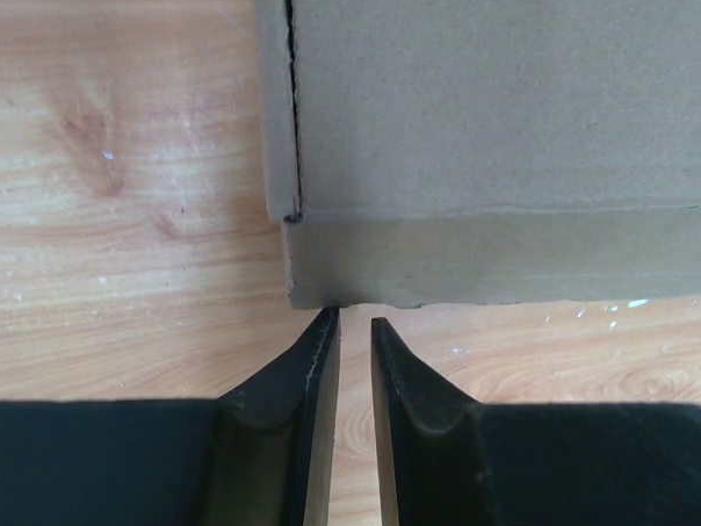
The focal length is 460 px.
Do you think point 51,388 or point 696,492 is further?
point 51,388

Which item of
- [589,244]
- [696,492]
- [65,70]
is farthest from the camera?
[589,244]

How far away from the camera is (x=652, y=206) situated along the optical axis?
151mm

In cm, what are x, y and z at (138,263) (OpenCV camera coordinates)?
(-6.8, 0.0, 14.6)

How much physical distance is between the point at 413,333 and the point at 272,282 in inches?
2.27

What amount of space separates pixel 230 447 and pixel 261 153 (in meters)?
0.114

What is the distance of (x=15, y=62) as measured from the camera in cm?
12.2

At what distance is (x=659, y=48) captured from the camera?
0.139 meters

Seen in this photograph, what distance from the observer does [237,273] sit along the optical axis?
153 mm

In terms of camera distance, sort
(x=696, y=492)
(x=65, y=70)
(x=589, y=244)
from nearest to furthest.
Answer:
(x=696, y=492) → (x=65, y=70) → (x=589, y=244)

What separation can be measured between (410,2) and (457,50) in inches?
0.76

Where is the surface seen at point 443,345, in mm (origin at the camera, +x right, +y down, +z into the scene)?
(37, 32, 178)

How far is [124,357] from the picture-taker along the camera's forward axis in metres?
0.157

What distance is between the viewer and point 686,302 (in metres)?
0.191

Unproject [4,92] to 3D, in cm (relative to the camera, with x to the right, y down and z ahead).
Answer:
(-9.5, -4.7, 12.4)

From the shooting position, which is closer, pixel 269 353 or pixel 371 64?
pixel 371 64

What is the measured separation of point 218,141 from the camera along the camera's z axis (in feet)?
0.451

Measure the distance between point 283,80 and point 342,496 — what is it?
170mm

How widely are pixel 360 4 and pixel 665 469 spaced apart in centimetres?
13.1

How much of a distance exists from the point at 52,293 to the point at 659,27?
0.208m

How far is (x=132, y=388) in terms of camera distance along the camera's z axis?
16.2 cm

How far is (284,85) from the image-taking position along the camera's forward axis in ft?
0.432

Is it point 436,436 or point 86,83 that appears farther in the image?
point 86,83
